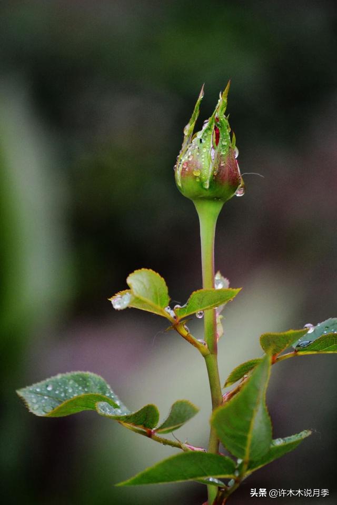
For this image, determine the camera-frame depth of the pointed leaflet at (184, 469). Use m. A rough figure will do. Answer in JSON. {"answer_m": 0.23}
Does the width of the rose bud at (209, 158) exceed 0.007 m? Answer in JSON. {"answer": true}
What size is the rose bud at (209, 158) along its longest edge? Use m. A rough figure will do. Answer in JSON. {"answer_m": 0.03}
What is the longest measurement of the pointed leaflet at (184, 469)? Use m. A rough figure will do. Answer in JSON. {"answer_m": 0.03}
